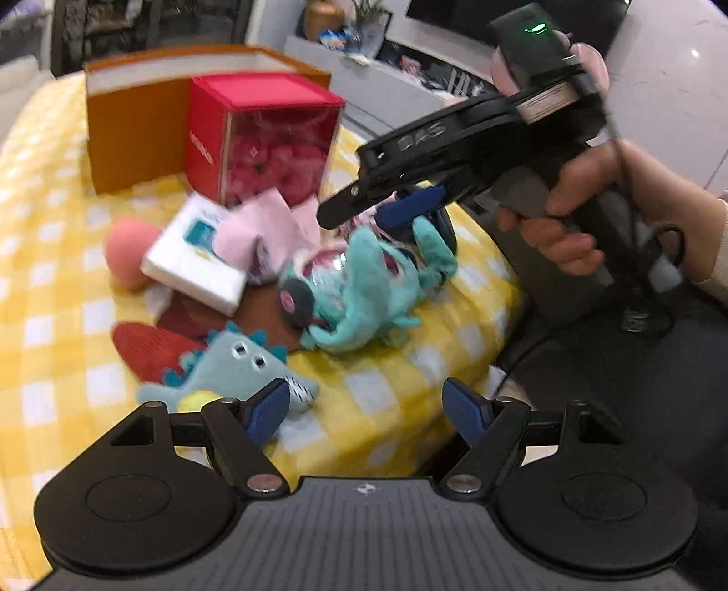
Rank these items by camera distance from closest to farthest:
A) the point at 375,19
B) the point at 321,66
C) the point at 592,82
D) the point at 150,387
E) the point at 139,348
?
the point at 592,82
the point at 150,387
the point at 139,348
the point at 375,19
the point at 321,66

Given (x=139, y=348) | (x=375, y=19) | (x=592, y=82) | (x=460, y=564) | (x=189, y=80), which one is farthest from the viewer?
(x=375, y=19)

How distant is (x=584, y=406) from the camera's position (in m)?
0.085

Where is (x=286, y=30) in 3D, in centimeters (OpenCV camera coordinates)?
(-66.2, -230.6, 211.2)

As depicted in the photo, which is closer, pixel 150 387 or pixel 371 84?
pixel 150 387

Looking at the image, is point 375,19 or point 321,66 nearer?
point 375,19

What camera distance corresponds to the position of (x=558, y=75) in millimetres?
117

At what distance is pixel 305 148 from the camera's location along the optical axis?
28.1cm

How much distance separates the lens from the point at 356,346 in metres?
0.219

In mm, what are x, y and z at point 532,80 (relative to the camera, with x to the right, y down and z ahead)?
(84, -112, 128)

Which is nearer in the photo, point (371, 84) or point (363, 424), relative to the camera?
point (363, 424)

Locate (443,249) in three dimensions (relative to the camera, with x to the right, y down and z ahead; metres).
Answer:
(0.072, -0.050, 0.304)

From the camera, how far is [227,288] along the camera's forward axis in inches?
8.14

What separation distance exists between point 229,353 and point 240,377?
0.57 inches

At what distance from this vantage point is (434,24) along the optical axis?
1400 millimetres

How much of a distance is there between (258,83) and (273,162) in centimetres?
8.9

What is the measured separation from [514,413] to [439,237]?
24.3cm

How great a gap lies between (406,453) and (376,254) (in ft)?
0.474

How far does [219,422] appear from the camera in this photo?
0.273 ft

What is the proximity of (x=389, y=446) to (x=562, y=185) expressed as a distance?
0.630ft

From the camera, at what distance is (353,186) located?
0.180 metres

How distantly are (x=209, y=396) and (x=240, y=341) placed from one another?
0.120 ft

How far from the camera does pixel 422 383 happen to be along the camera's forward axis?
23.5 centimetres
